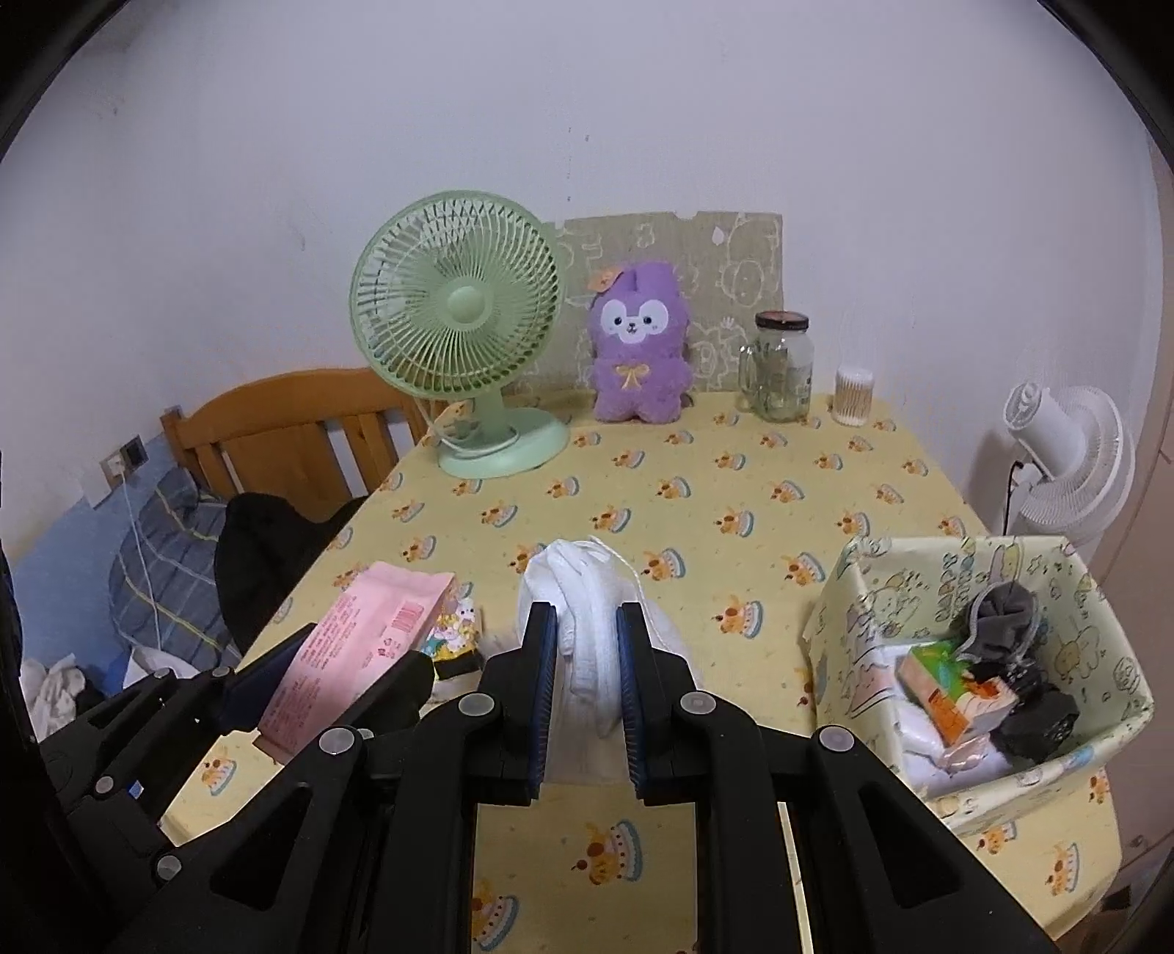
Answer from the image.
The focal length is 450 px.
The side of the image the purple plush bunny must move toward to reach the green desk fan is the left.
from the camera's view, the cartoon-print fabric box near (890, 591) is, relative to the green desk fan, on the right.
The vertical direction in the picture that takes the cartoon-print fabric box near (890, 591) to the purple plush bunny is up.
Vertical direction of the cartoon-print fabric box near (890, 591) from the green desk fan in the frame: down
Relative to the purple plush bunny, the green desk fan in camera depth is closer.
